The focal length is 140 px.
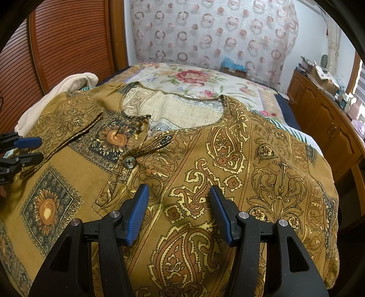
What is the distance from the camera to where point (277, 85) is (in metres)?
1.442

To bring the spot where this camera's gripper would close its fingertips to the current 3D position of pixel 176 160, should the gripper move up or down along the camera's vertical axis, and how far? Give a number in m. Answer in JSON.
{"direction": "up", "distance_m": 0.027}

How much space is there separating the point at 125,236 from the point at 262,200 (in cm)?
11.8

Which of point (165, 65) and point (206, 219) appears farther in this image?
point (165, 65)

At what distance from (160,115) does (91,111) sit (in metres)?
0.128

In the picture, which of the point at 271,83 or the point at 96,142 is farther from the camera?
the point at 271,83

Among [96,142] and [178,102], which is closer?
[96,142]

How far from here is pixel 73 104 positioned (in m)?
0.212

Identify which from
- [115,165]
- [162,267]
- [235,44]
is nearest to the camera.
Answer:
[162,267]

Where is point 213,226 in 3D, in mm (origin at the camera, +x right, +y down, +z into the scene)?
(26, 56, 91)

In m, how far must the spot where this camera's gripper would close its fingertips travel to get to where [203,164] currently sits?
0.036

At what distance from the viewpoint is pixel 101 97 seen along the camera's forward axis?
0.726 feet

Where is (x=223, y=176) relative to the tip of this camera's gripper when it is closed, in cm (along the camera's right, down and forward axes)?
(4.3, -1.2, 0.3)

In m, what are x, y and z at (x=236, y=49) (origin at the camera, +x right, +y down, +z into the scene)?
(0.737, -1.303, 1.352)

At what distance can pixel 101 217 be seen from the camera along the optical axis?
9.9 cm

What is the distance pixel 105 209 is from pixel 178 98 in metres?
0.191

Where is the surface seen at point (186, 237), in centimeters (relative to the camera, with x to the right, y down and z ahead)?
(0.6, 6.6, 9.4)

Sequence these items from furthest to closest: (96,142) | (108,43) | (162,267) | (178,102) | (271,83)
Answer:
(271,83) > (108,43) > (178,102) > (96,142) > (162,267)

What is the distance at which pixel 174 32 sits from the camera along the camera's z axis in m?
1.390

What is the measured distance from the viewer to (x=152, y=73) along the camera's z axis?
1.020m

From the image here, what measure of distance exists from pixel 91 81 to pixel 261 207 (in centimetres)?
45.7

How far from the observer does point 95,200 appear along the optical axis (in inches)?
4.21

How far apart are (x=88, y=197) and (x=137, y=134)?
90 mm

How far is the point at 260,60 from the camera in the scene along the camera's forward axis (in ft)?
4.306

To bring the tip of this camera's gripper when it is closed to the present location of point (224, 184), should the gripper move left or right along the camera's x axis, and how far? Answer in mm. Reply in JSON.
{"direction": "right", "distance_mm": 43}

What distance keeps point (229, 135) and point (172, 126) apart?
0.070 meters

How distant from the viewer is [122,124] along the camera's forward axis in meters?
0.174
